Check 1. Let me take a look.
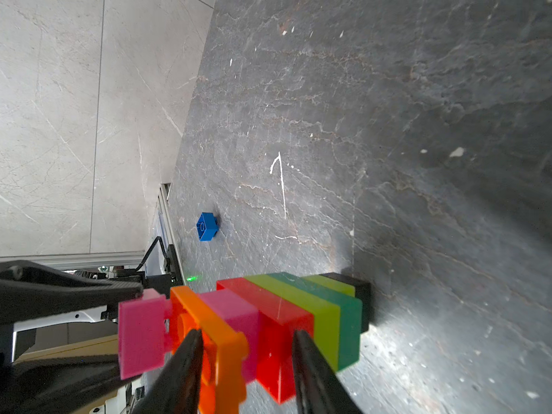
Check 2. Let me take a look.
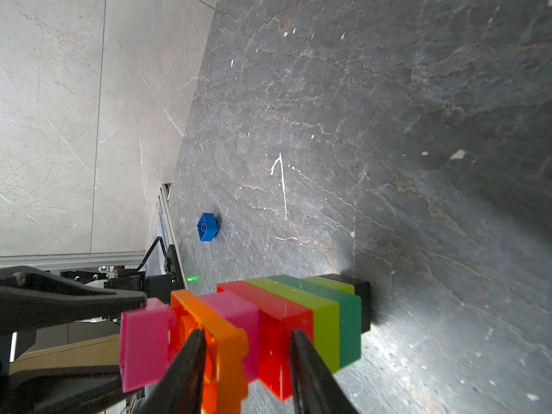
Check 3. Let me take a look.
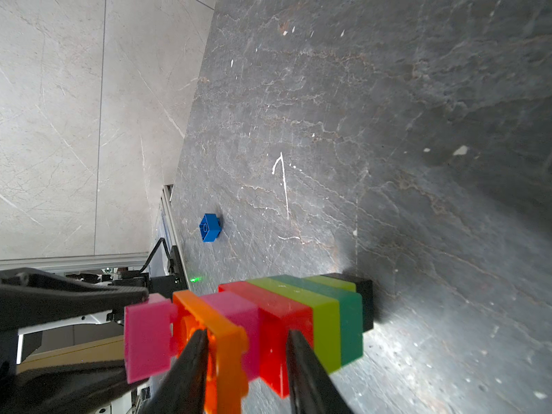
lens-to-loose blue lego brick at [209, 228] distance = 35.4 cm
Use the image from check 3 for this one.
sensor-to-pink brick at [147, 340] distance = 11.4 cm
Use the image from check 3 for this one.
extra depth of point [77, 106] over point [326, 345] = 34.1 cm
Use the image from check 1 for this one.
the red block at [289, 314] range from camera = 11.9 cm
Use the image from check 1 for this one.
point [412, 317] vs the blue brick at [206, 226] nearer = Point [412, 317]
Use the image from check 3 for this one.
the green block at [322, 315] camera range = 12.4 cm
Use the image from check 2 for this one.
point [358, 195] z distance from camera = 18.5 cm
